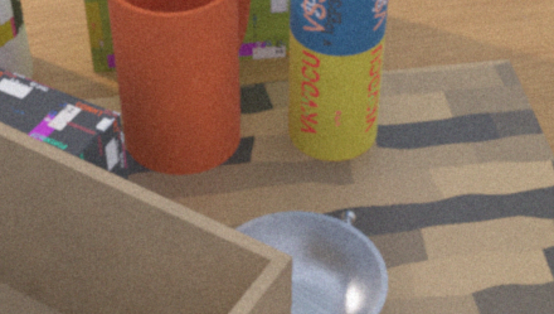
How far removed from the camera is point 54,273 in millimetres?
574

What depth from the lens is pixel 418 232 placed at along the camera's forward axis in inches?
25.20

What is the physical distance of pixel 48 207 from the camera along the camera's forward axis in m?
0.54

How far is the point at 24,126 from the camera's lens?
0.59 metres

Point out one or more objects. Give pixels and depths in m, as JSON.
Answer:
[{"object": "mug", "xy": [179, 52], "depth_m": 0.609}, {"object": "can", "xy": [336, 40], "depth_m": 0.612}]

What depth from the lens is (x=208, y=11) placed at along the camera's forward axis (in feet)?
1.96

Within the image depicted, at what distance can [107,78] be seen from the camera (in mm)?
733
